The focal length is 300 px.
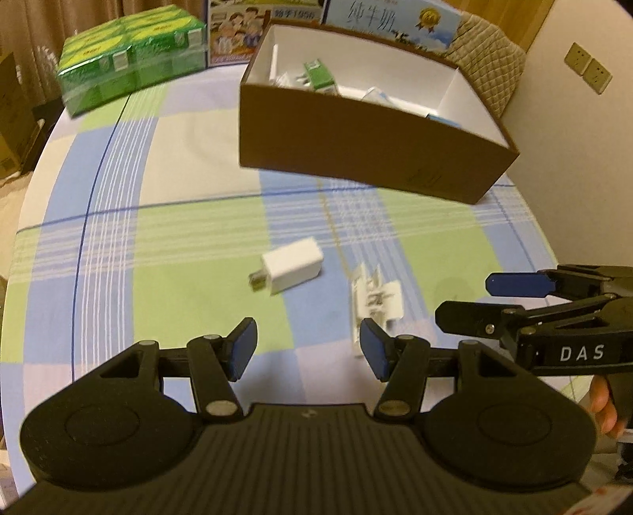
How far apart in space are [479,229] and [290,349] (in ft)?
0.92

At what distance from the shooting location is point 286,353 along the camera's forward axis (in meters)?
0.24

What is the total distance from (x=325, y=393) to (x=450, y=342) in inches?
5.27

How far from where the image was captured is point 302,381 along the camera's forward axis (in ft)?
0.74

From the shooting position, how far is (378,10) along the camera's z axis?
0.38m

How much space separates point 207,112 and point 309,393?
36.7 cm

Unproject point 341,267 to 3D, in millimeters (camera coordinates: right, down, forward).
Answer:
(29, 13, 284)

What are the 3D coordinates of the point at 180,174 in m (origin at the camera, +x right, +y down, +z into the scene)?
(-0.147, -0.090, 0.304)

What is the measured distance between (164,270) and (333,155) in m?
0.20

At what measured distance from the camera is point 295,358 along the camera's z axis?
0.23 m

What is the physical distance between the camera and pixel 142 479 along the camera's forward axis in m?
0.03

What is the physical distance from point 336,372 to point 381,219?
0.564 ft

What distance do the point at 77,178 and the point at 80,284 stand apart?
0.489ft

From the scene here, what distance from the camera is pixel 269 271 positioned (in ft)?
0.77

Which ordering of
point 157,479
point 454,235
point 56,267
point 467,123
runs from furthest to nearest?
point 467,123 → point 454,235 → point 56,267 → point 157,479

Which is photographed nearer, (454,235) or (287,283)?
(287,283)

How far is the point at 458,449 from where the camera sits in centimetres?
4.0

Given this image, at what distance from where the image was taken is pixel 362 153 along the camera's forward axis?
29.5cm

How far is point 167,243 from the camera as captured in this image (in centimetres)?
26.4

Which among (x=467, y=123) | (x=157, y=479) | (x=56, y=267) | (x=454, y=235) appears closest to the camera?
(x=157, y=479)

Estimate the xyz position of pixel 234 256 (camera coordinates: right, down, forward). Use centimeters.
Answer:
(-7.1, 0.3, 27.0)

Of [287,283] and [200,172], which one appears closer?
[287,283]

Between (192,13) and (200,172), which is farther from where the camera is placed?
(192,13)
